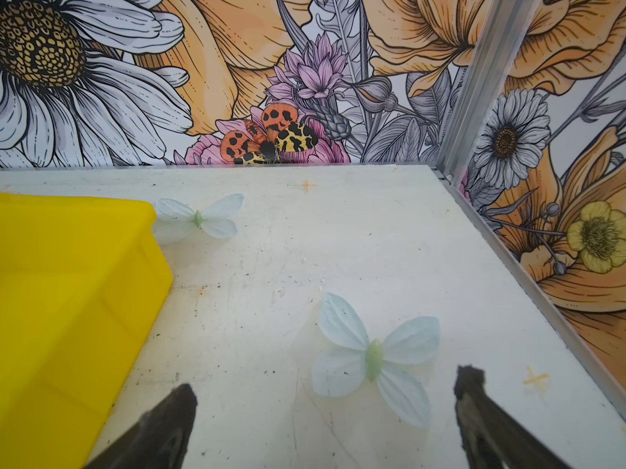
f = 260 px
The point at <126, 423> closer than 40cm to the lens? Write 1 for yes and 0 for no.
1
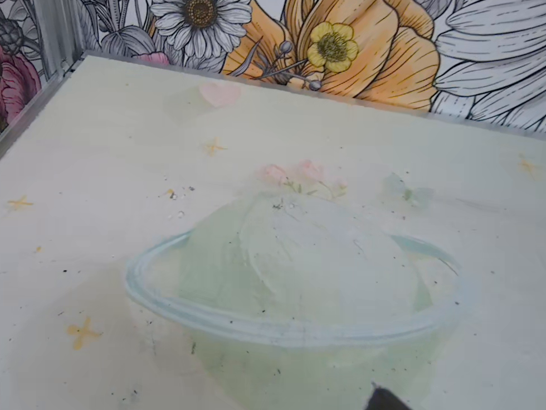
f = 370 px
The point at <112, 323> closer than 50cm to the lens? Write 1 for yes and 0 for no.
1
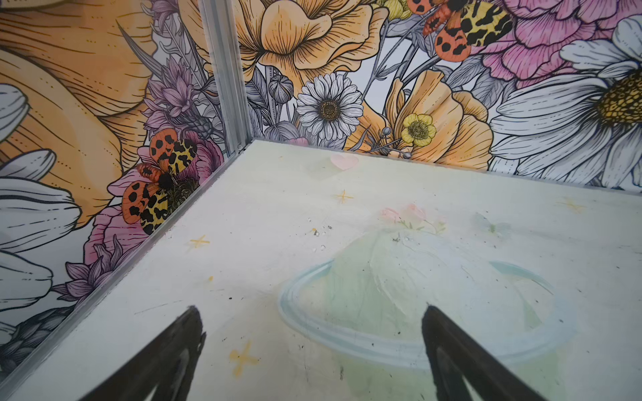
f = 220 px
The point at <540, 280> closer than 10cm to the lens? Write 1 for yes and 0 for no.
0
